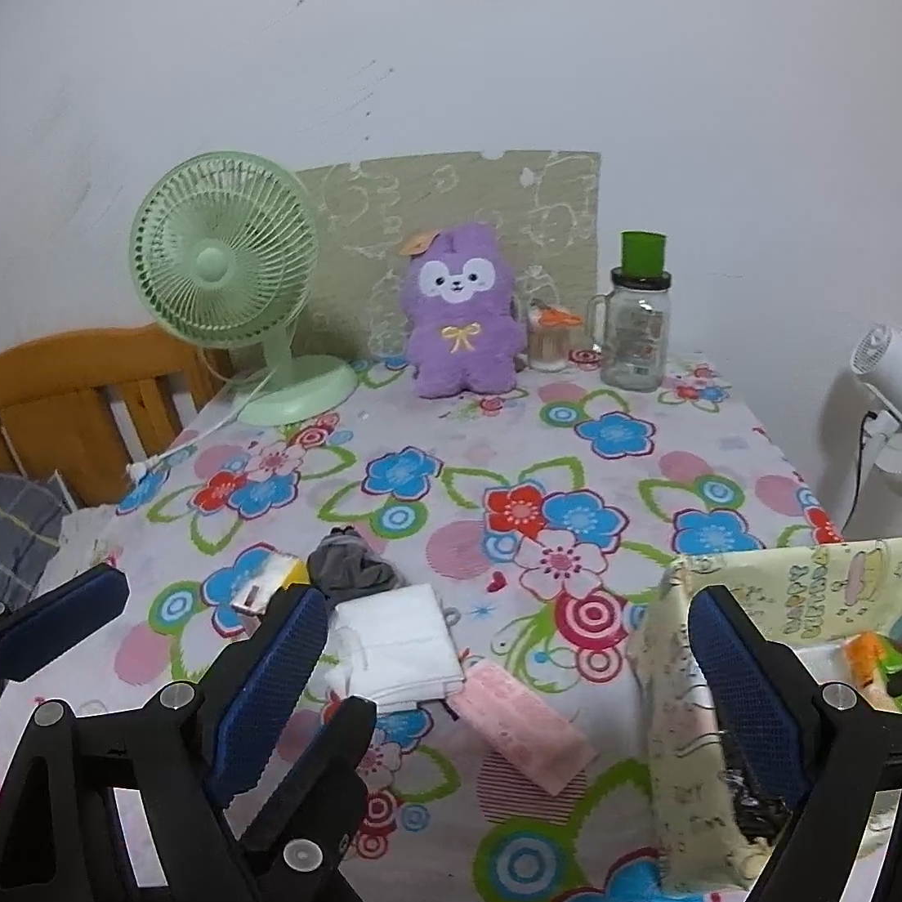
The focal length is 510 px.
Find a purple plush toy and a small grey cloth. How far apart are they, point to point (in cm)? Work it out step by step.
Purple plush toy: pixel (458, 287), depth ≈ 57.2 cm
Small grey cloth: pixel (345, 567), depth ≈ 32.3 cm
Gap across the image ≈ 27.9 cm
Depth gap = 57.2 - 32.3 = 24.9 cm
Distance = sqrt(gap across the image^2 + depth gap^2) = sqrt(27.9^2 + 24.9^2) = 37.4 cm
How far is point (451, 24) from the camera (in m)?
0.46
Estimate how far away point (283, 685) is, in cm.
8.7
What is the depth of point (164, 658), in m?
0.28
